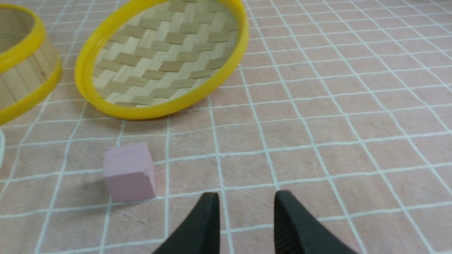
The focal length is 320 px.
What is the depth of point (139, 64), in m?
0.410
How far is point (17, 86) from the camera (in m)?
0.354
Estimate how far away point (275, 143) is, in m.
0.319
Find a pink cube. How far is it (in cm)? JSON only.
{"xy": [129, 174], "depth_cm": 25.0}
